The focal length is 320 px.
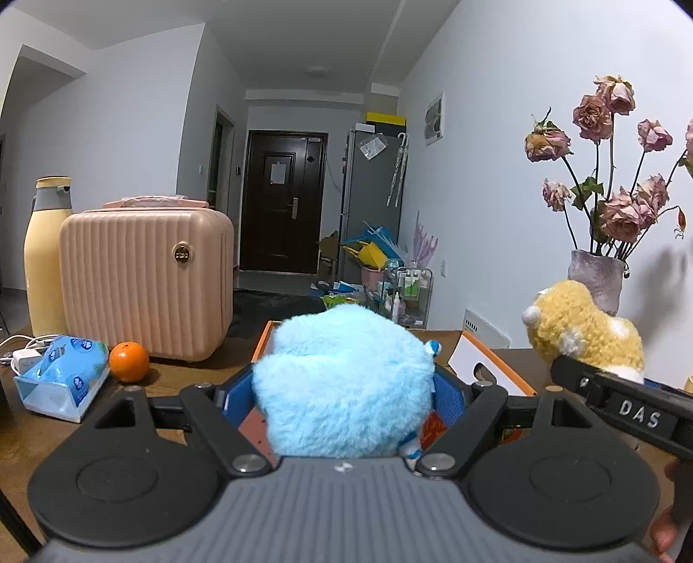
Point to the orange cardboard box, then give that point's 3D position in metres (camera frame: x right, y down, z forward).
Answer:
(490,362), at (0.214, 0.108, 0.437)

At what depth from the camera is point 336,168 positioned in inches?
181.13

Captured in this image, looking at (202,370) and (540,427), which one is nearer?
(540,427)

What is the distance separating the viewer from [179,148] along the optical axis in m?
2.282

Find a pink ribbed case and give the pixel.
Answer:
[147, 282]

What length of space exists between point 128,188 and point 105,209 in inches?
98.92

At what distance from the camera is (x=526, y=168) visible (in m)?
1.057

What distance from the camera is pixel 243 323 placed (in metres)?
1.287

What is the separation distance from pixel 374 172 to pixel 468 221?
5.175ft

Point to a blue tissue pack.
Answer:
[61,377]

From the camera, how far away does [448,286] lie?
5.974 feet

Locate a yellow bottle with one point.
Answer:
(43,256)

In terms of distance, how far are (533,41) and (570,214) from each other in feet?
2.519

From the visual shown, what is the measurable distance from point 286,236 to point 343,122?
1.940 meters

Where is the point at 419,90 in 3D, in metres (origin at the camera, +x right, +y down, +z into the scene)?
(0.670, -1.774, 2.443)

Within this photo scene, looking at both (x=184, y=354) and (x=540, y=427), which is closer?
(x=540, y=427)

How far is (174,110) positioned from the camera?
7.164 ft

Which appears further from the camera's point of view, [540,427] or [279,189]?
[279,189]

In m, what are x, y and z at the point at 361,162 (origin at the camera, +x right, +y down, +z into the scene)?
(0.158, -1.197, 2.900)

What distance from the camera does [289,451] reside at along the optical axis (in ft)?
0.351

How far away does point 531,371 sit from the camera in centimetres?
53.7

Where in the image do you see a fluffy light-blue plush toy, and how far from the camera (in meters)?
(342,381), 0.121 meters

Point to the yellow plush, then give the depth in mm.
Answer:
[581, 334], 162 mm
